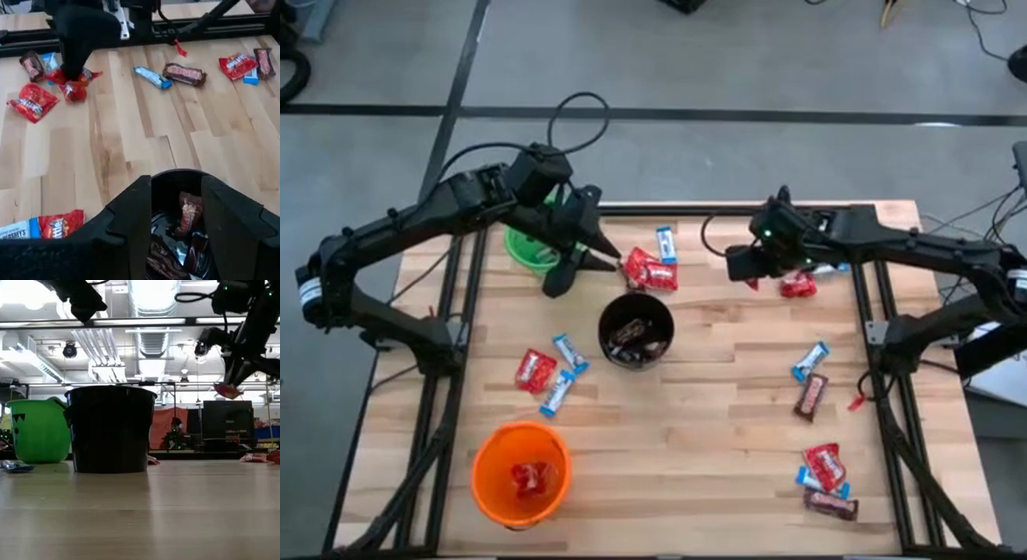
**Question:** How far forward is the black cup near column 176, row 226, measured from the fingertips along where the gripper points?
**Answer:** 21.3 cm

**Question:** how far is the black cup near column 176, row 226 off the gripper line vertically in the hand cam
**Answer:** 19.0 cm down

